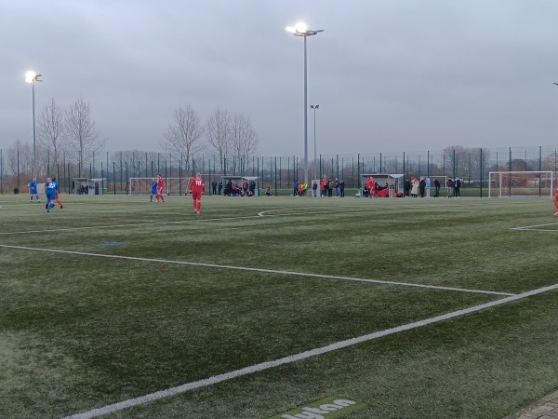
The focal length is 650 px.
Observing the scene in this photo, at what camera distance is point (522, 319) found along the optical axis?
251 inches

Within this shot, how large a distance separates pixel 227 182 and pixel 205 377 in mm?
57627

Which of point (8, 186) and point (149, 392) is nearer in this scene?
point (149, 392)

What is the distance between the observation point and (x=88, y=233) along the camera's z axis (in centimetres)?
1662

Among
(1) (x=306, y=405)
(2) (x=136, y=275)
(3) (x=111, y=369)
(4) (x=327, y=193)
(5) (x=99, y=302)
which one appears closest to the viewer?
(1) (x=306, y=405)

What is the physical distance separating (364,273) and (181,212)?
17661mm

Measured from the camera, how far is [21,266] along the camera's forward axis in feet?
34.3

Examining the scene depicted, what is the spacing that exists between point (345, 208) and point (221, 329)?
2335cm

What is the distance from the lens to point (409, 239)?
559 inches

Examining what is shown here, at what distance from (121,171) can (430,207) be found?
5455 centimetres

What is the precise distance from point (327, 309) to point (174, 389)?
9.44ft

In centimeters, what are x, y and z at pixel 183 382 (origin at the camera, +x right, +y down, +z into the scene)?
(-66, 119, 450)

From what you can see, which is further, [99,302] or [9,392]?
[99,302]

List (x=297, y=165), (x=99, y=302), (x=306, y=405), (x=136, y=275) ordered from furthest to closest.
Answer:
(x=297, y=165)
(x=136, y=275)
(x=99, y=302)
(x=306, y=405)

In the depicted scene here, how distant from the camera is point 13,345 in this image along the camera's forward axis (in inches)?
218

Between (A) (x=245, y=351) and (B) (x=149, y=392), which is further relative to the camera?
(A) (x=245, y=351)

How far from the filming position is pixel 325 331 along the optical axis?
5.93 meters

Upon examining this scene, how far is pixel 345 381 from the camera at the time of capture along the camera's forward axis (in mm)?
4488

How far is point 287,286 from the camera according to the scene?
8.45m

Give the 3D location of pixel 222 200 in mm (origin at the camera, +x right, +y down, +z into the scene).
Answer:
(-3832, -602, 44344)

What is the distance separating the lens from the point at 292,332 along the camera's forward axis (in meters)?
5.91

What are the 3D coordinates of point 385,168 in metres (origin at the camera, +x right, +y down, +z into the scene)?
(10.39, -4.04, 63.53)

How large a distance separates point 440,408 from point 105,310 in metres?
4.12
